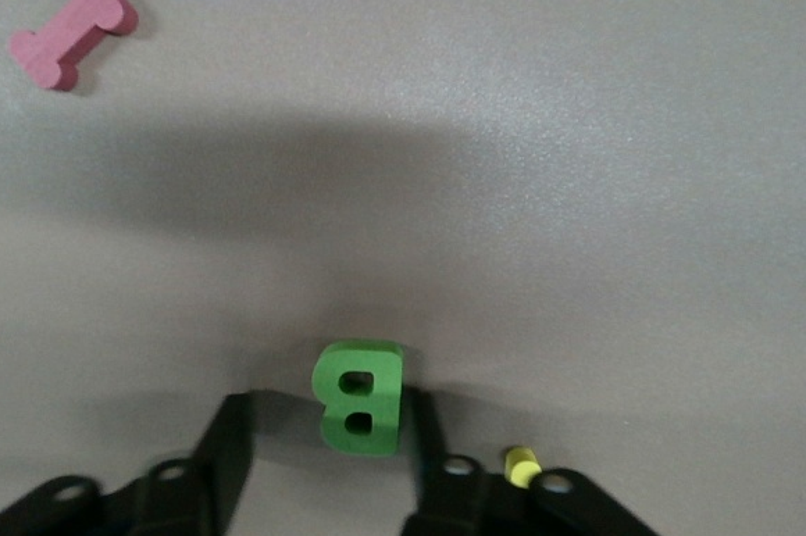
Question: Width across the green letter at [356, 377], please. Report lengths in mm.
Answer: Around 23 millimetres.

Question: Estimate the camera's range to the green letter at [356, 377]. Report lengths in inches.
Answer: Around 6.0 inches.

